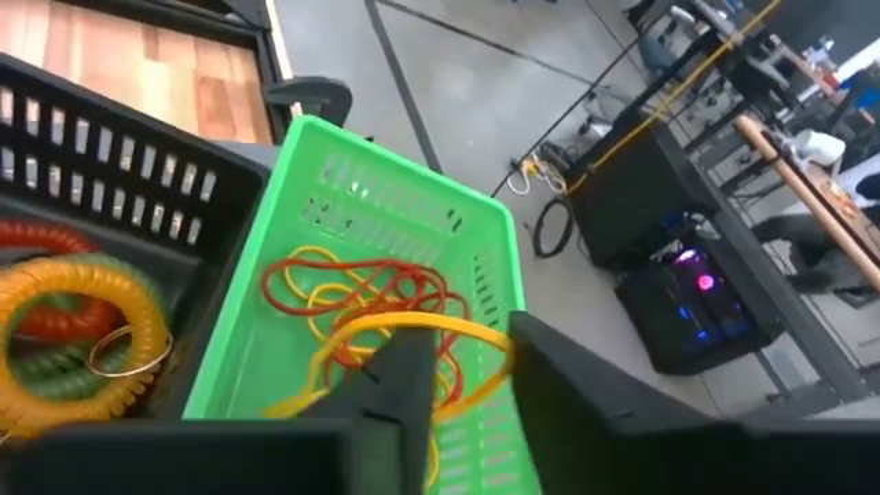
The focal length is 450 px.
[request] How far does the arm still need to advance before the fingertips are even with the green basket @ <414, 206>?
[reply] 5 inches
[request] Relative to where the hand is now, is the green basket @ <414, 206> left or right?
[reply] Left
